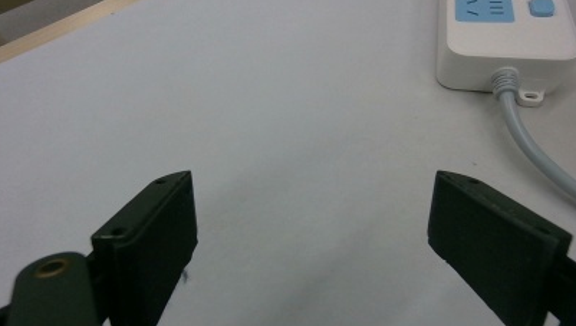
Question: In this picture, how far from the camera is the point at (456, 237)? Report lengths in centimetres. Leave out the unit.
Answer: 8.9

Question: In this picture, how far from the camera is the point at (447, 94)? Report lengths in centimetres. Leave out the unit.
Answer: 20.7

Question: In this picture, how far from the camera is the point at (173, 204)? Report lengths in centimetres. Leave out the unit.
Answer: 7.9

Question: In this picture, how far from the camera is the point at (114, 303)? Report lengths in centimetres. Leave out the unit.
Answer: 6.4

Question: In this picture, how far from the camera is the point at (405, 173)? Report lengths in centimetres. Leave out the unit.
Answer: 17.7

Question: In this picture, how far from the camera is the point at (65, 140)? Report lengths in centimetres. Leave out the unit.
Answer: 23.5

